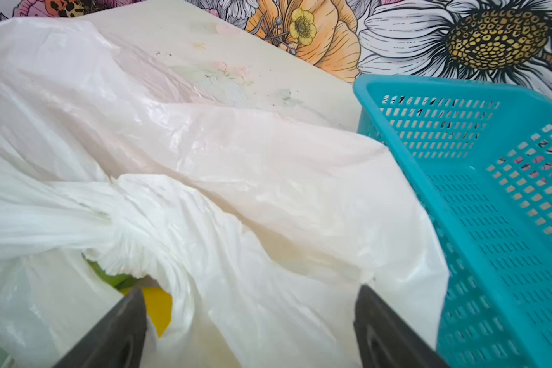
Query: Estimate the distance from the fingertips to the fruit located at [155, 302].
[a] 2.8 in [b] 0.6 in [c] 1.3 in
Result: [a]
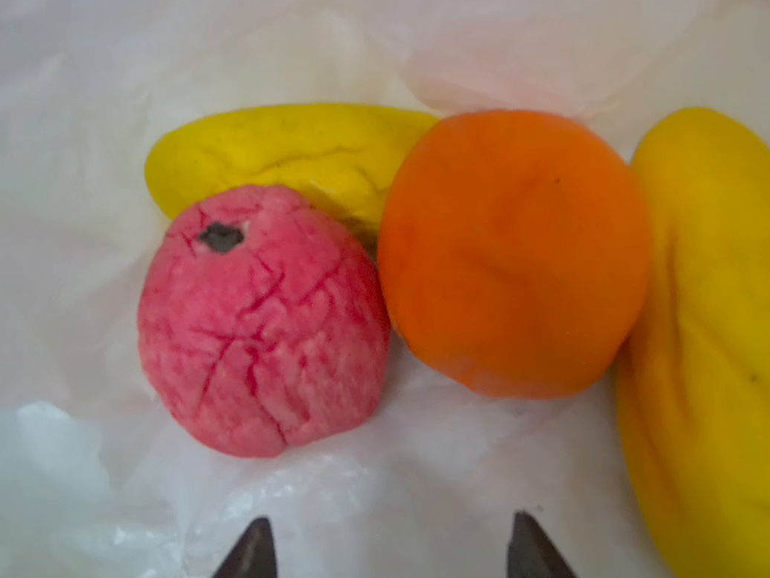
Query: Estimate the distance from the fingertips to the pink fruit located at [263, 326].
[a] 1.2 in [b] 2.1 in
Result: [b]
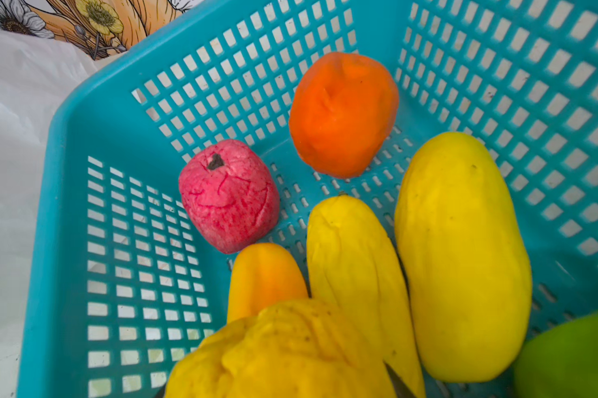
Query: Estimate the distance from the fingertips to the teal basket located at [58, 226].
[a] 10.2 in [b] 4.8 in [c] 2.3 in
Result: [b]
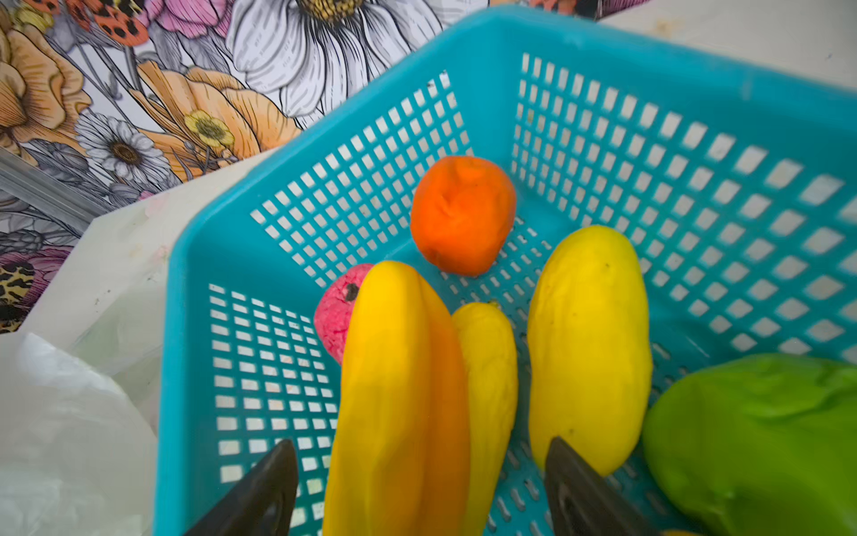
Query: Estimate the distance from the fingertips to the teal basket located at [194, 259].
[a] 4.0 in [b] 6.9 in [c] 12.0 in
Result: [b]
